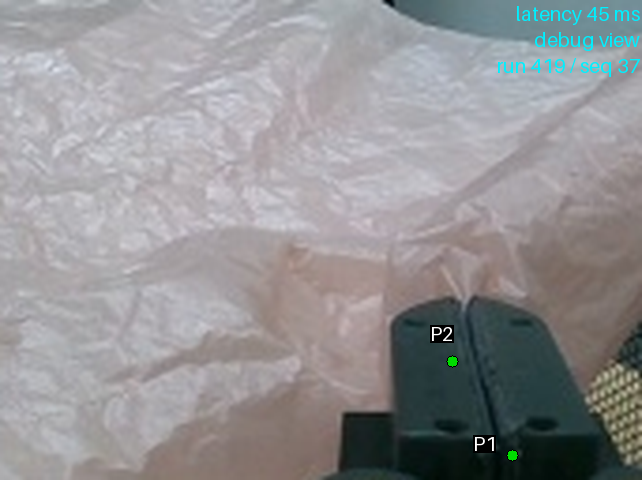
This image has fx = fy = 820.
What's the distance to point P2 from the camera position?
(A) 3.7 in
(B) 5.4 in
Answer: (A) 3.7 in
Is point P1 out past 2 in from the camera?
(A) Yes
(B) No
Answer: (A) Yes
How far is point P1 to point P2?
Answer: 0.8 in
